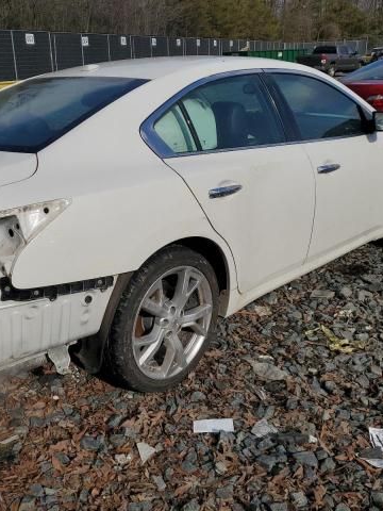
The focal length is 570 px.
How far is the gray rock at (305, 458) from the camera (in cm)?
250.8
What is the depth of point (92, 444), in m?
2.64
